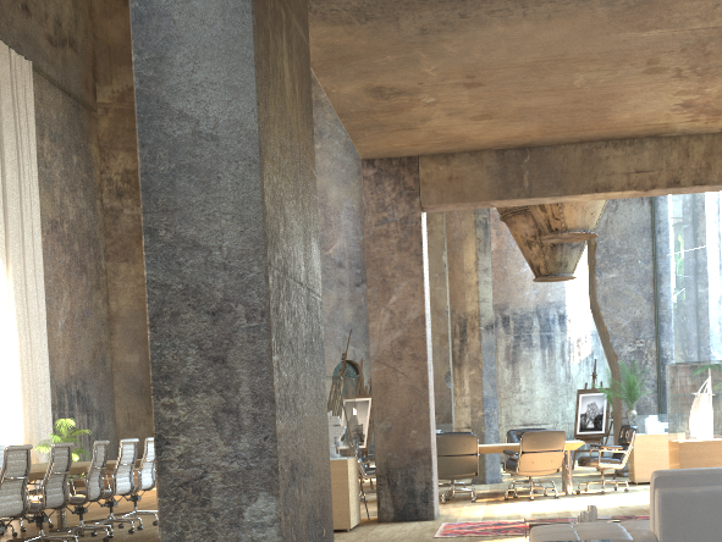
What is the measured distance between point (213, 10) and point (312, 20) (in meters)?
3.96

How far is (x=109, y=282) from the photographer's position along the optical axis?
86.4 ft

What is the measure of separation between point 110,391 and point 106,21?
29.0 feet

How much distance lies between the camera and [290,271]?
13.8ft

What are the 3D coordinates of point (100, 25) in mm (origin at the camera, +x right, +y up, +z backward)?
(-6193, 5733, -27239)

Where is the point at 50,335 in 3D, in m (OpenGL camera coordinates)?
(-6.49, -1.35, -22.71)

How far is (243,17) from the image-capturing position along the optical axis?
3.94 m

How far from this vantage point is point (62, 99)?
2483cm

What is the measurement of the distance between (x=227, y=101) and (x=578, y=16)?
4.68 m

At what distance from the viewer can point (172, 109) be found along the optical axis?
12.9 ft

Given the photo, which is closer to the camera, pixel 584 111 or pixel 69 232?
pixel 584 111

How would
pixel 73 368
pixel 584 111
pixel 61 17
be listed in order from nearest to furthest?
pixel 584 111 < pixel 73 368 < pixel 61 17

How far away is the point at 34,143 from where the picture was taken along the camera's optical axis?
74.4 ft

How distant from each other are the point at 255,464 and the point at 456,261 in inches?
855

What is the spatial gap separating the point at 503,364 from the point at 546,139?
45.2 feet

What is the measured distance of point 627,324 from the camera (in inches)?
687

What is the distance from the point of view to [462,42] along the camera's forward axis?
330 inches

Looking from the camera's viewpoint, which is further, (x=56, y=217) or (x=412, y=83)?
(x=56, y=217)

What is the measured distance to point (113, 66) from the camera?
2720 centimetres

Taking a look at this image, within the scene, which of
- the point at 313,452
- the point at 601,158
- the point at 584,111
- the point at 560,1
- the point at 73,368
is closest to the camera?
the point at 313,452

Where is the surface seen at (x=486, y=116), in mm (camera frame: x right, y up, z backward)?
(1167, 1397, -10349)

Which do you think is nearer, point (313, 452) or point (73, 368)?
point (313, 452)

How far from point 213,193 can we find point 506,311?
2119cm
